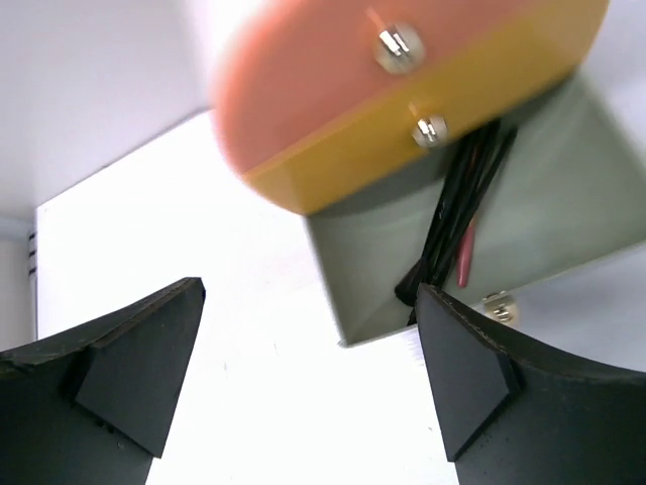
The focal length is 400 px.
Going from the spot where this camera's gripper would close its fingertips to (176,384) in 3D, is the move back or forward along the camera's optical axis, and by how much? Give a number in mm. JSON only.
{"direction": "back", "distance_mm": 23}

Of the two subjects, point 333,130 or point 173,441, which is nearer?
point 333,130

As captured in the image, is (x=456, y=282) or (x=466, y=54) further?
(x=456, y=282)

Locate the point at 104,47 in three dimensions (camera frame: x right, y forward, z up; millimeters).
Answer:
(-219, 393, 198)

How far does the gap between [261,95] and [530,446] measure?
0.562ft

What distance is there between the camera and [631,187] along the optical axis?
0.237 m

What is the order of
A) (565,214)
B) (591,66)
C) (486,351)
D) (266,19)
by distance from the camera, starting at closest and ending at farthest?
(486,351) → (266,19) → (565,214) → (591,66)

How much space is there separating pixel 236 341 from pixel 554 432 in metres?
0.387

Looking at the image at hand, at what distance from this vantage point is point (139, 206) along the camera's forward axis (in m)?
0.523

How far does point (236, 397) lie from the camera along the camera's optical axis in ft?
1.330

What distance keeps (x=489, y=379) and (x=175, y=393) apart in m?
0.094

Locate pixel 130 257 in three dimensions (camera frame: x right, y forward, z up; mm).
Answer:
(-249, 510, -14)

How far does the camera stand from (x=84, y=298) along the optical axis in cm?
53.1

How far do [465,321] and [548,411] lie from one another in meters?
0.041

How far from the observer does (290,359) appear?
1.279 ft

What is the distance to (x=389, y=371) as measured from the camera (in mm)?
349

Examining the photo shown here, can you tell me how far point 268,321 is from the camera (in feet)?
1.339

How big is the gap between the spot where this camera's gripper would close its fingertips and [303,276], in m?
0.254

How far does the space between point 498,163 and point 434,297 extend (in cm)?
22.5

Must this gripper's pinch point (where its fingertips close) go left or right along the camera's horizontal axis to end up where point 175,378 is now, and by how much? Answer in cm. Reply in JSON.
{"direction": "left", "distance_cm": 4.1}

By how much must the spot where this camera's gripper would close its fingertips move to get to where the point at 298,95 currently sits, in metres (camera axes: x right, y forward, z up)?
(-0.006, 0.043, 0.090)

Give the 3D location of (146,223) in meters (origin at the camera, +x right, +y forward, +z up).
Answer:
(-0.227, 0.510, 0.029)

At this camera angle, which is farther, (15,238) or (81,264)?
(15,238)

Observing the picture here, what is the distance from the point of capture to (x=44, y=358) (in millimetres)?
72

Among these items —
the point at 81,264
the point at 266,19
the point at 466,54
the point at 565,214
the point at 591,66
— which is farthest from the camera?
the point at 81,264

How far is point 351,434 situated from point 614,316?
230 mm

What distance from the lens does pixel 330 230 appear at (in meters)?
0.315
